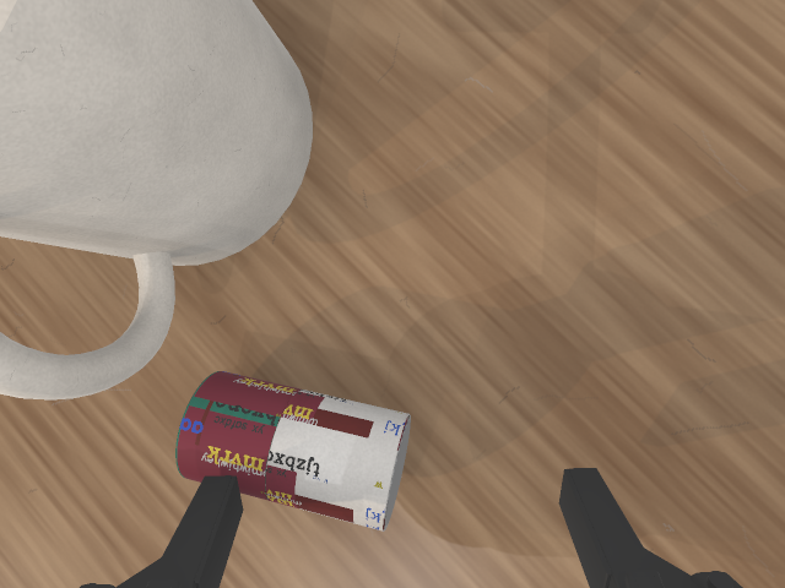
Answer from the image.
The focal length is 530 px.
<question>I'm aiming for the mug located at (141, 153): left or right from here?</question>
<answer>Left, judging by the image.</answer>
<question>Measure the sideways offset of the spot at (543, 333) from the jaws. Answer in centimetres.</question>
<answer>My estimate is 5 centimetres to the right.</answer>
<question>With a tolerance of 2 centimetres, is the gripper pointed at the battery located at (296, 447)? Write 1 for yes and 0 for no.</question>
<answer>0</answer>
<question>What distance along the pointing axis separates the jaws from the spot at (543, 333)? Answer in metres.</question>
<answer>Estimated 0.03 metres.</answer>
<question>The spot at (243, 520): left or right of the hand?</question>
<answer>Going by the photo, left.</answer>
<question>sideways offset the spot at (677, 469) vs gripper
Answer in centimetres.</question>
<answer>Looks like 8 centimetres to the right.</answer>
